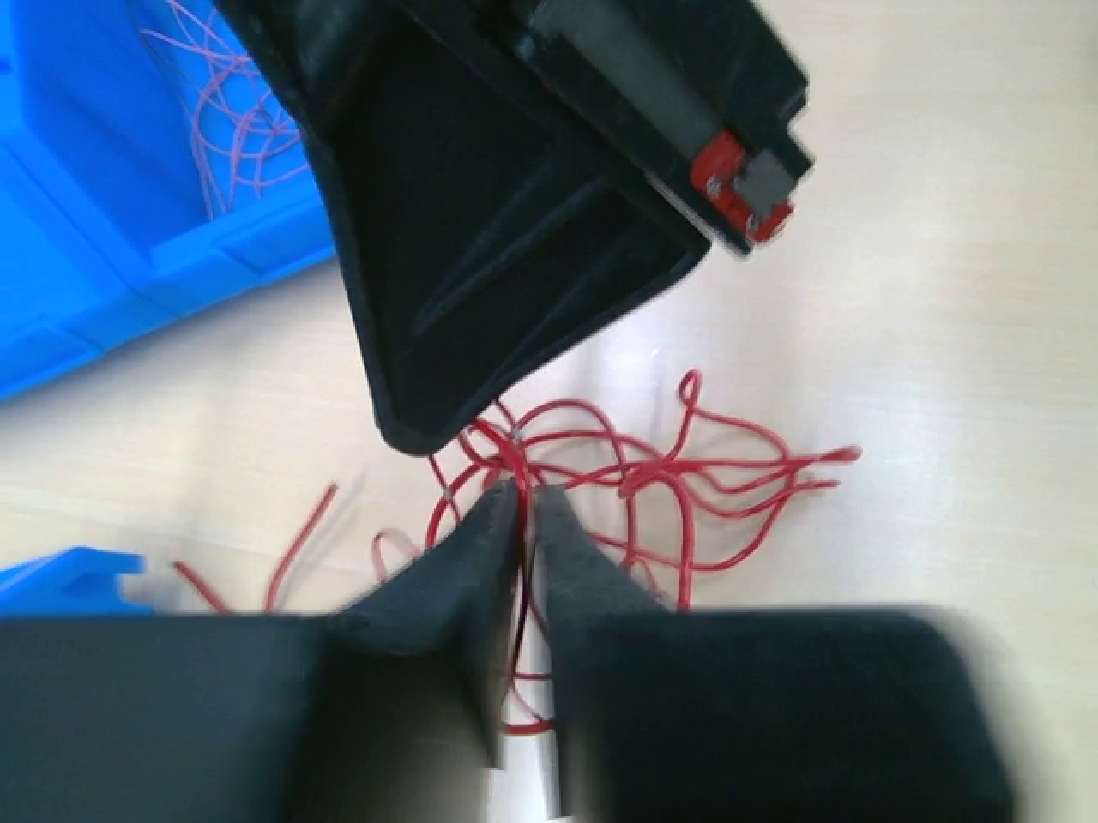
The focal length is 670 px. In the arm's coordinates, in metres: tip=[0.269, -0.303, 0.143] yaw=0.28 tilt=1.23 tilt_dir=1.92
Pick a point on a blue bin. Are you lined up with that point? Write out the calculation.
Blue bin: pixel (115, 244)
Going straight down, the gripper lands at: (602, 563)
Error right in the image ≈ -0.181 m
Error up in the image ≈ 0.122 m
Image right, in the arm's axes = (cos(yaw), sin(yaw)) = (cos(0.28), sin(0.28)) = (0.961, 0.276)
Image up, in the arm's axes = (-sin(yaw), cos(yaw)) = (-0.276, 0.961)
Move = error right · image right + error up · image up = -0.181 · (0.961, 0.276) + 0.122 · (-0.276, 0.961) = (-0.208, 0.067) m
Target = tip + move = (0.269, -0.303) + (-0.208, 0.067) = (0.061, -0.236) m
Length of the move = √((-0.208)² + 0.067²) = 0.219 m
Lined up (within 0.02 m)? 0.219 ≥ 0.02, so no
